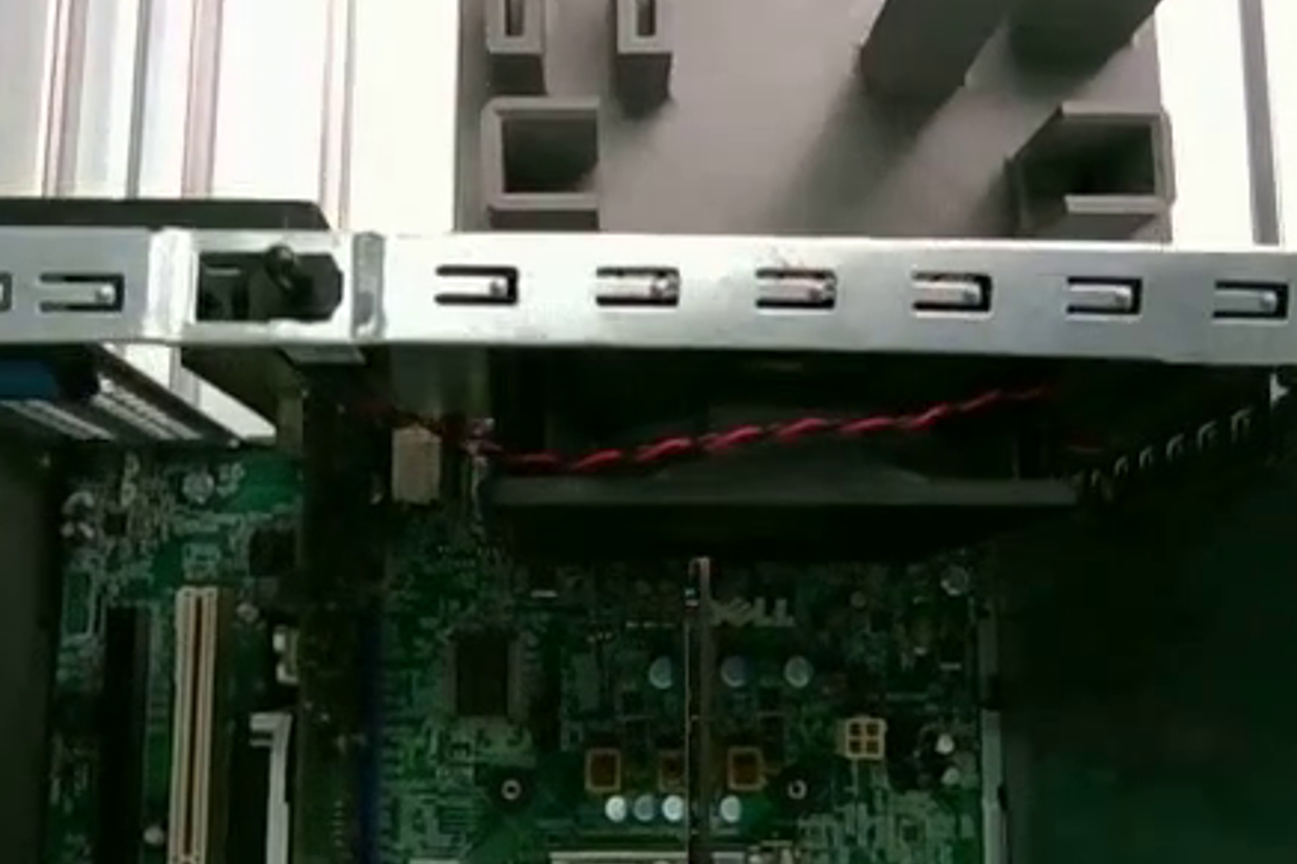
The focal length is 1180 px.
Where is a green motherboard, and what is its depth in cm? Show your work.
Pixel: (497, 817)
Edges: (48, 837), (980, 837)
Size in pixels = 980 - 48 = 932 px
True size: about 24.3 cm
Distance from the camera = focal length * true size / size in pixels = 1180 * 24.3 / 932 = 30.8 cm
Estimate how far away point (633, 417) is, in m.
0.178
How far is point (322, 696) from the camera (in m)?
0.250
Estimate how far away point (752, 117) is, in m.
0.340
